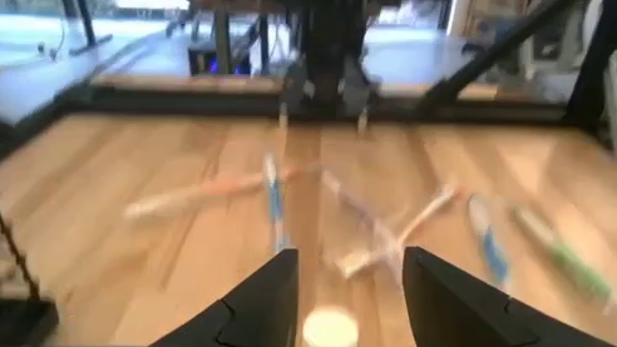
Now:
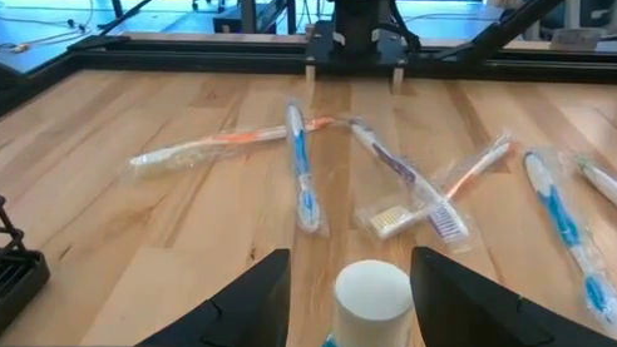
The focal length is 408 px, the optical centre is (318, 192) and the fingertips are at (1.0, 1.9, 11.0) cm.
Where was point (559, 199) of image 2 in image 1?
[494, 239]
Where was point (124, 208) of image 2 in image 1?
[121, 254]
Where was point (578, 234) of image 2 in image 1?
[507, 271]
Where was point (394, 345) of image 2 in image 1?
out of view
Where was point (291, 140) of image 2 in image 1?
[267, 189]
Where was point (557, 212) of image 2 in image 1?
[491, 251]
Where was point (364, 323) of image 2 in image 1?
out of view
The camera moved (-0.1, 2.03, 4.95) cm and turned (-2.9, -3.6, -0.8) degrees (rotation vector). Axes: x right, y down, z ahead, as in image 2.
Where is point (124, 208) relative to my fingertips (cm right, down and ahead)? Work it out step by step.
In image 1: (121, 254)
Lens distortion: small
With the camera's turn undone = (121, 254) rotated by (2.9, 3.6, 0.8) degrees = (152, 229)
Disparity in x = 152 - 124 = 28 px
Pixels from centre = 152 - 318 = -166 px
Depth = (focal length * move right - pixels from centre * move ahead) / disparity = (408 * (-0.1) - (-166) * 4.95) / 28 = (-40.8 - (-821.7)) / 28 = 780.9 / 28 = 27.9 cm
Right of the camera = (x - centre x) * depth / focal length = (124 - 318) * 27.9 / 408 = -13.3 cm
Down from the camera = (y - centre y) * depth / focal length = (208 - 192) * 27.9 / 408 = 1.1 cm
From the fingertips = (right, down, depth) - fingertips = (-13.3, 1.1, 27.9) - (1.0, 1.9, 11.0) = (-14.3, -0.8, 16.9) cm
If I closed now, would that point be between the fingertips? no
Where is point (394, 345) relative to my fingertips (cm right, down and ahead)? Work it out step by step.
In image 1: out of view, so can't triangulate
Depth by eye: about 11.3 cm
Right of the camera = (x - centre x) * depth / focal length = (394 - 318) * 11.3 / 408 = 2.1 cm
Down from the camera = (y - centre y) * depth / focal length = (345 - 192) * 11.3 / 408 = 4.2 cm
From the fingertips = (right, down, depth) - fingertips = (2.1, 4.2, 11.3) - (1.0, 1.9, 11.0) = (1.1, 2.3, 0.3) cm
If I closed now, would that point be between the fingertips? no
